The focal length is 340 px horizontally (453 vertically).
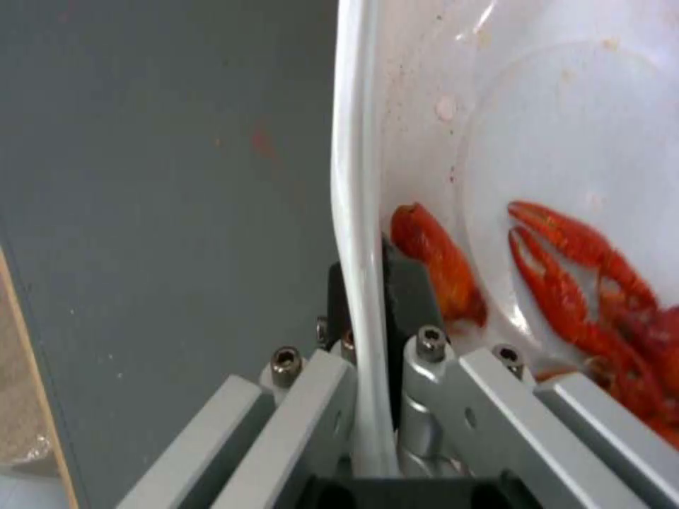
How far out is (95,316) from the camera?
0.503ft

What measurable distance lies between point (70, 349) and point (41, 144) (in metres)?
0.085

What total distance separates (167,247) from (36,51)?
0.122m

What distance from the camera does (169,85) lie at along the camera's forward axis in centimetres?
18.1

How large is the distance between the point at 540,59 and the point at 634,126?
0.052 m

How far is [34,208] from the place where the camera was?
0.543 ft

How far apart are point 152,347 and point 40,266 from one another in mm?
63

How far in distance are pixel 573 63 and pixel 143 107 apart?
0.722ft

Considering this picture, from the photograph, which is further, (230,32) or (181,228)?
(230,32)

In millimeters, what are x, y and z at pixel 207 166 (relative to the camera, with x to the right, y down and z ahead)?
(-66, -33, 170)

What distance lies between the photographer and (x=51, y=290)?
0.156 meters

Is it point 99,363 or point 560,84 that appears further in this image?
point 560,84

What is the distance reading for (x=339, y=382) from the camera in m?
0.080

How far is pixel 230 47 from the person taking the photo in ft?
0.612

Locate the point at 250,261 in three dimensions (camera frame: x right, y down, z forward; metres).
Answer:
(-0.042, 0.002, 0.159)

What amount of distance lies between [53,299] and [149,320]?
46 millimetres

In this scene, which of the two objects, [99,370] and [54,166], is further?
[54,166]

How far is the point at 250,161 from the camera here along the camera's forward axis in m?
0.170

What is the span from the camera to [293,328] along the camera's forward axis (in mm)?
152

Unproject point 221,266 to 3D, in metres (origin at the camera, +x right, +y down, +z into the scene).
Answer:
(-0.055, 0.004, 0.158)

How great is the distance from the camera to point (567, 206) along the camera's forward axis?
0.167 m
